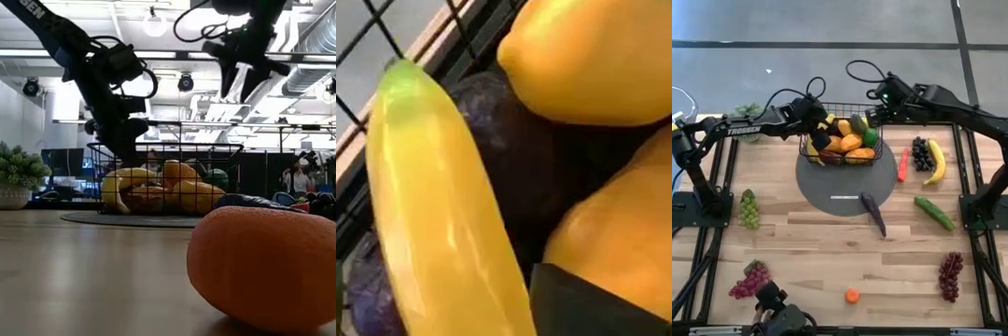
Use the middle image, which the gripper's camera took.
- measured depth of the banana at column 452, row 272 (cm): 12.4
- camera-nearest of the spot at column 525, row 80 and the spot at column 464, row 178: spot at column 464, row 178
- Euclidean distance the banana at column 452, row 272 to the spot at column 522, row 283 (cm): 2.0
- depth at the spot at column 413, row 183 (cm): 12.9
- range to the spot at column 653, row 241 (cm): 15.7
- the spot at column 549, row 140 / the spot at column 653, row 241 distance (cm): 4.7
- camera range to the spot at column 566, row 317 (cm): 9.1
